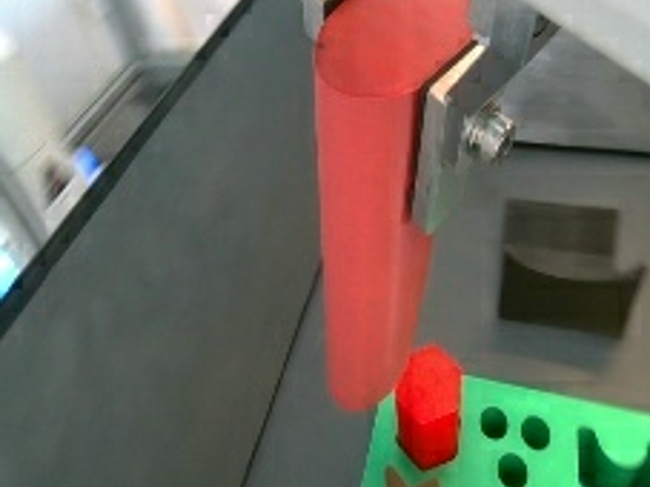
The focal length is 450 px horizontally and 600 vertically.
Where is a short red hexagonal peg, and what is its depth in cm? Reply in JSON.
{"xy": [428, 393], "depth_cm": 32.2}
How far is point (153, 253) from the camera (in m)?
0.408
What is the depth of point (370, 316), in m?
0.173
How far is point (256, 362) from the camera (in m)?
0.447
